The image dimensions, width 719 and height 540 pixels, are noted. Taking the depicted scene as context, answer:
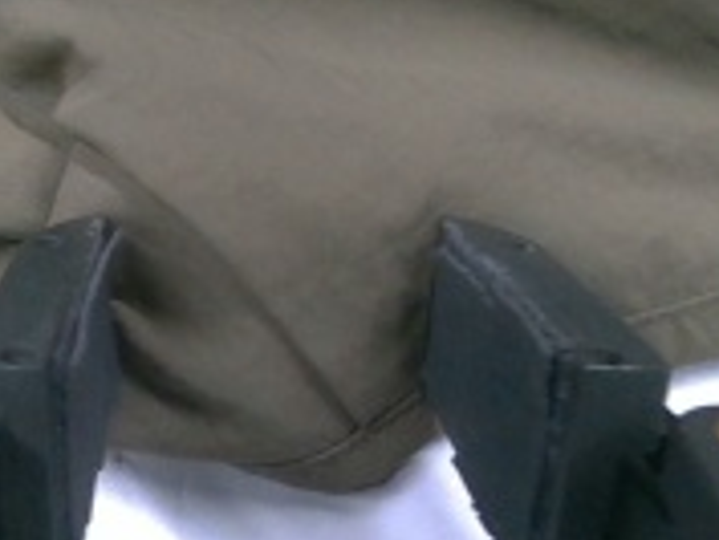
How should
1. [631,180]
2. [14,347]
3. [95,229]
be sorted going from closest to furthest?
[14,347] → [95,229] → [631,180]

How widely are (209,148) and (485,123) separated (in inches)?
1.27

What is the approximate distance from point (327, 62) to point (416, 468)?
49 millimetres

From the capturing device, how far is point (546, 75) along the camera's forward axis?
0.366 feet

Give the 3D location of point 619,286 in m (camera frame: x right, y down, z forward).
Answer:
(0.029, 0.002, 0.109)

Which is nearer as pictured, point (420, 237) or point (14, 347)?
point (14, 347)

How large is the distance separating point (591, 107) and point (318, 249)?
38 millimetres

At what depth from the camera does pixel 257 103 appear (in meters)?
0.101

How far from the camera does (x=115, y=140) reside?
96 millimetres

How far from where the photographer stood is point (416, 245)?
0.335 ft

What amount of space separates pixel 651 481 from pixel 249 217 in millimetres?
47

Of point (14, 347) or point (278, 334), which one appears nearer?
point (14, 347)

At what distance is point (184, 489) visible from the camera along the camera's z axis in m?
0.102

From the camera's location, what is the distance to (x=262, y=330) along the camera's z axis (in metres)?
0.098

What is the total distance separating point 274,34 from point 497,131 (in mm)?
29

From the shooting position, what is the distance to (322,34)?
108 millimetres

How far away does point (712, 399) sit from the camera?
11.2 cm

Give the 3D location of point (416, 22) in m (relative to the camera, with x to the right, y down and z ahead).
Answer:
(0.006, -0.030, 0.110)

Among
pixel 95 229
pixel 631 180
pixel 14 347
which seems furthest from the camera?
pixel 631 180

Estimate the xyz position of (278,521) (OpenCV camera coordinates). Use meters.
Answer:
(-0.010, 0.029, 0.102)

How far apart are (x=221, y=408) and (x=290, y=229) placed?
21 millimetres

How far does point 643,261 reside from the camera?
0.359ft
